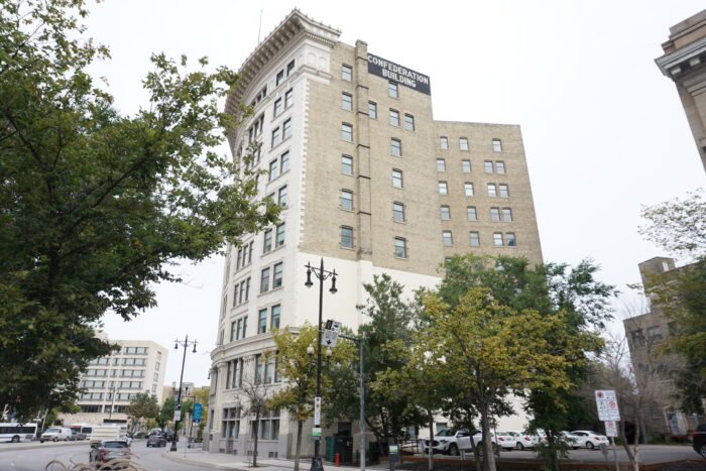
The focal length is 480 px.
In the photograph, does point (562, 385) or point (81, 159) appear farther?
point (562, 385)

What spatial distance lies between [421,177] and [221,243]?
35.7 metres

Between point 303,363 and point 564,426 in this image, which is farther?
point 303,363

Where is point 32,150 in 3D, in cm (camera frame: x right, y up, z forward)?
(-718, 190, 1080)

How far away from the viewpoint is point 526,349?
19312 mm

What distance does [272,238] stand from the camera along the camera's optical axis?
1640 inches

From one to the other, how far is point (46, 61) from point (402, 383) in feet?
62.5

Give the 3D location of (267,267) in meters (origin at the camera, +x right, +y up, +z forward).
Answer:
(-7.25, -2.75, 40.94)

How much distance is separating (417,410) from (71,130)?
22.7 meters

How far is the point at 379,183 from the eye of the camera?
44.8 meters

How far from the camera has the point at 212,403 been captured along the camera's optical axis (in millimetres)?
45875

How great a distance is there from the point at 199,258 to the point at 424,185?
118ft

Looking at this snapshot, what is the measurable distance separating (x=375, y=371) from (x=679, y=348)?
48.9 feet

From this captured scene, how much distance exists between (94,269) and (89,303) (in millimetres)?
1459

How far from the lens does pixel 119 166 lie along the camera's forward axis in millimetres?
11523

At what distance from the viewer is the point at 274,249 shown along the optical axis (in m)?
40.5

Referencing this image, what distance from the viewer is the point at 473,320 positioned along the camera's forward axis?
781 inches

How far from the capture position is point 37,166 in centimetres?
1145

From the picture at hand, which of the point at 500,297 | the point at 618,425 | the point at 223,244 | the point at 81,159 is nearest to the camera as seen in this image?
the point at 81,159

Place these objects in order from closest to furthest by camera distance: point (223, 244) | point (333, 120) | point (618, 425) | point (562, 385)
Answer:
point (223, 244) < point (562, 385) < point (618, 425) < point (333, 120)

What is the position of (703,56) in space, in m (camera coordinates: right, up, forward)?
(16.26, 8.28, 22.33)

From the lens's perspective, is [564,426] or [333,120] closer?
[564,426]

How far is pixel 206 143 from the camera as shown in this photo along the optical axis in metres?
13.3
